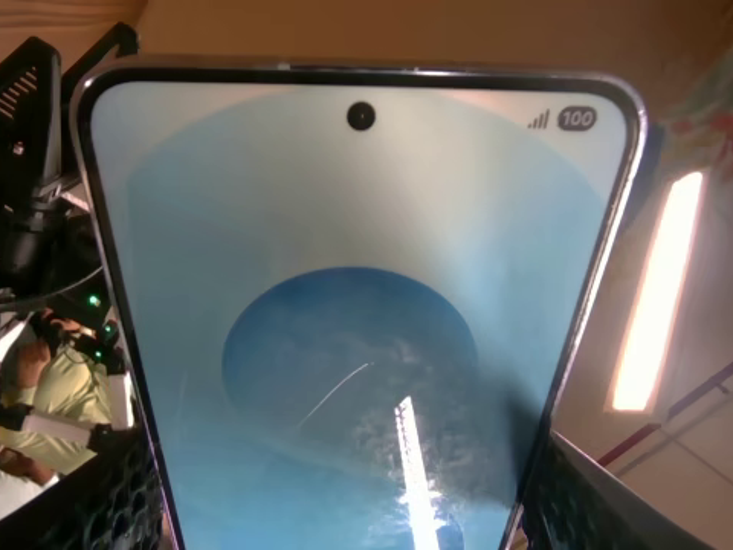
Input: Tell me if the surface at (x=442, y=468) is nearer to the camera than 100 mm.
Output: Yes.
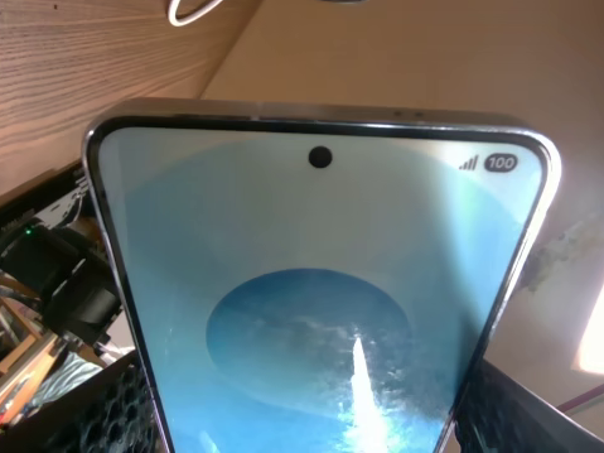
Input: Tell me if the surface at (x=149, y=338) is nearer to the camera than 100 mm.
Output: Yes.
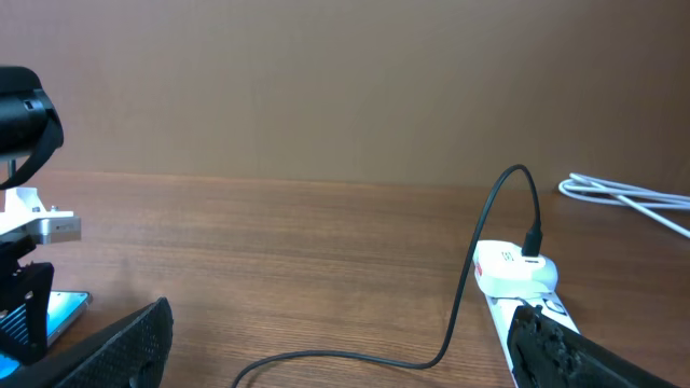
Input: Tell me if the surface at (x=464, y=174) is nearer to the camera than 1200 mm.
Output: Yes.
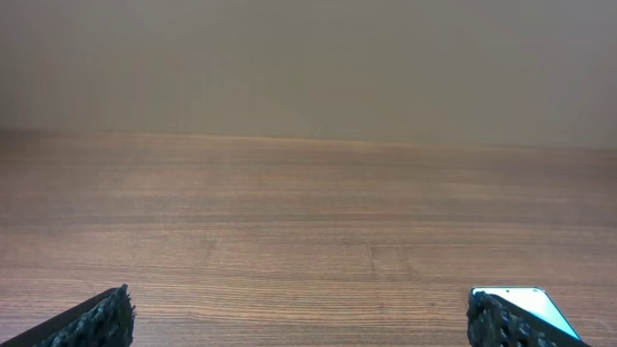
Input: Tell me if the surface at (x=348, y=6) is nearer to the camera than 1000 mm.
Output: Yes.
